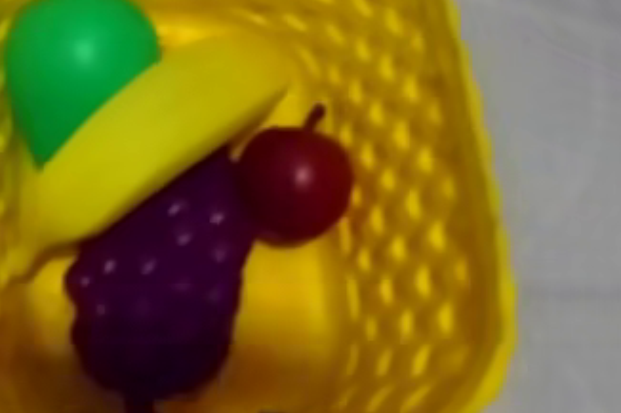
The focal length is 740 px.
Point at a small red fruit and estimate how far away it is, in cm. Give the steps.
Pixel: (292, 183)
Edge pixels: (270, 129), (322, 233)
Size in pixels = √((322 − 270)² + (233 − 129)²) = 116 px
True size ≈ 4.5 cm
Distance from the camera = focal length × true size ÷ size in pixels = 740 × 4.5 ÷ 116 = 28.7 cm
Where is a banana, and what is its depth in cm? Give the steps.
Pixel: (157, 132)
Edge pixels: (105, 103), (163, 186)
Size in pixels = √((163 − 105)² + (186 − 103)²) = 101 px
True size ≈ 3.5 cm
Distance from the camera = focal length × true size ÷ size in pixels = 740 × 3.5 ÷ 101 = 25.6 cm
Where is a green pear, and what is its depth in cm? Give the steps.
Pixel: (80, 56)
Edge pixels: (12, 105), (128, 0)
Size in pixels = √((128 − 12)² + (105 − 0)²) = 156 px
True size ≈ 5.7 cm
Distance from the camera = focal length × true size ÷ size in pixels = 740 × 5.7 ÷ 156 = 27.0 cm
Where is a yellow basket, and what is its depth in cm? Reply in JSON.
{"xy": [458, 202], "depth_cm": 24.4}
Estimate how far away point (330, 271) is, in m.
0.31
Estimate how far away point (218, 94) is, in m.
0.25
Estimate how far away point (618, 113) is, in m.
0.37
